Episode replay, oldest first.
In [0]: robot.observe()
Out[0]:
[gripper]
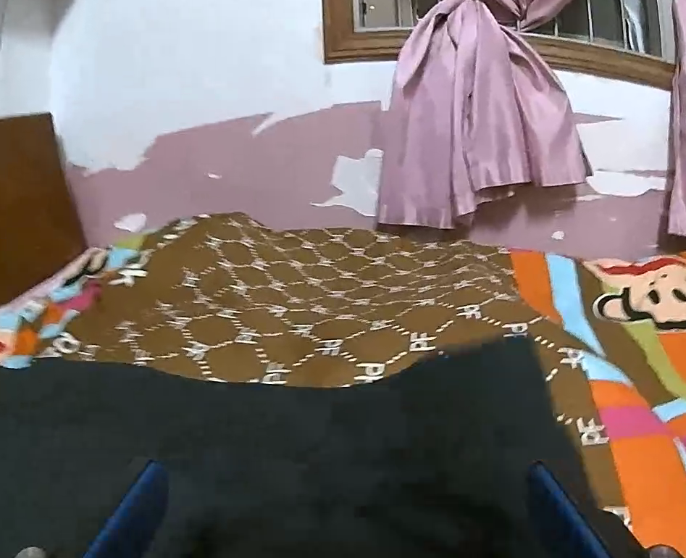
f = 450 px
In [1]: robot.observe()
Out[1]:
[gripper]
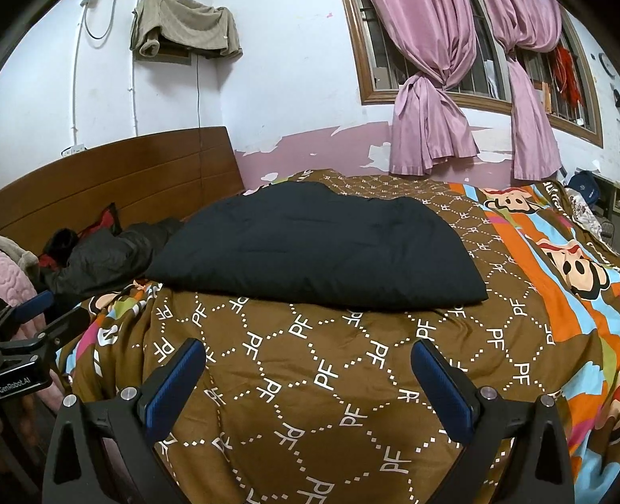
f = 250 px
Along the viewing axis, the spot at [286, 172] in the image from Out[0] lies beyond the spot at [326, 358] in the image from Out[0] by 64 centimeters.
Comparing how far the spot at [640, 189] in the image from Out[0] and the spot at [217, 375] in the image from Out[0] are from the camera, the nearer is the spot at [217, 375] in the image from Out[0].
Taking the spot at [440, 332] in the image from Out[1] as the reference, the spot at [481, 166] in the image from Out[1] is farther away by 80 centimeters.
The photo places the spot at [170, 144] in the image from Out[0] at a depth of 115 centimeters.
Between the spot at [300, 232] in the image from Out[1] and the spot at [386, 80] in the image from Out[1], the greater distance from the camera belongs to the spot at [386, 80] in the image from Out[1].
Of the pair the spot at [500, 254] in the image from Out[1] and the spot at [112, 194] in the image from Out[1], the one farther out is the spot at [112, 194] in the image from Out[1].
